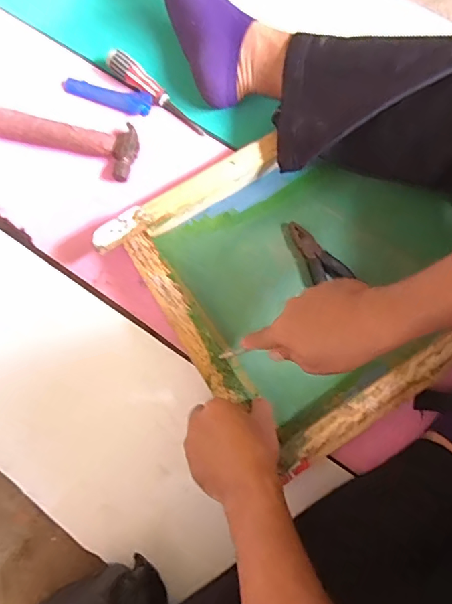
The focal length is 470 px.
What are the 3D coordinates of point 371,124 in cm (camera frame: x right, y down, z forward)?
(16.7, -20.4, 53.6)

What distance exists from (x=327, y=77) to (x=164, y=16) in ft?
0.887

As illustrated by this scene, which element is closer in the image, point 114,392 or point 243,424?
point 243,424

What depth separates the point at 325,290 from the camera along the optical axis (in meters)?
0.446

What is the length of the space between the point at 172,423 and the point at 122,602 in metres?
0.182

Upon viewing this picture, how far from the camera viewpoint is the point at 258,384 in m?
0.568

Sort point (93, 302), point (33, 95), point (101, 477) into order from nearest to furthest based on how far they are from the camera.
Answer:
1. point (101, 477)
2. point (93, 302)
3. point (33, 95)

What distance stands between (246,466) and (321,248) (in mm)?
298

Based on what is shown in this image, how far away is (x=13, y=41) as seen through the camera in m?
0.698

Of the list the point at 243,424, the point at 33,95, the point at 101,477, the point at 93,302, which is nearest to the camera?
the point at 243,424

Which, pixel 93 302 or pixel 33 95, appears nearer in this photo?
pixel 93 302

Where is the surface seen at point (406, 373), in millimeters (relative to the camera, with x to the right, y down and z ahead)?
(208, 82, 538)

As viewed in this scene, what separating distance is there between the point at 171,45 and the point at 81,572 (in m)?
0.685

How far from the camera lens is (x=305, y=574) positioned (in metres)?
0.356

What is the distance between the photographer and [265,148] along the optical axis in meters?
0.608

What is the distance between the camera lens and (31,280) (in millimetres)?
603

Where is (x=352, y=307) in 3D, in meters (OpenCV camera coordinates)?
(0.112, 0.005, 0.416)

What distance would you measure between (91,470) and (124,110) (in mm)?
477

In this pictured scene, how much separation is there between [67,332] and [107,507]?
211 millimetres

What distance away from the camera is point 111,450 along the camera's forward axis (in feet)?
1.775

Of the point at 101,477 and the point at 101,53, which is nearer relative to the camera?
the point at 101,477

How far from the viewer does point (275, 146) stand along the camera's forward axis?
607 mm

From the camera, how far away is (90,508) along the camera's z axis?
51.9 centimetres
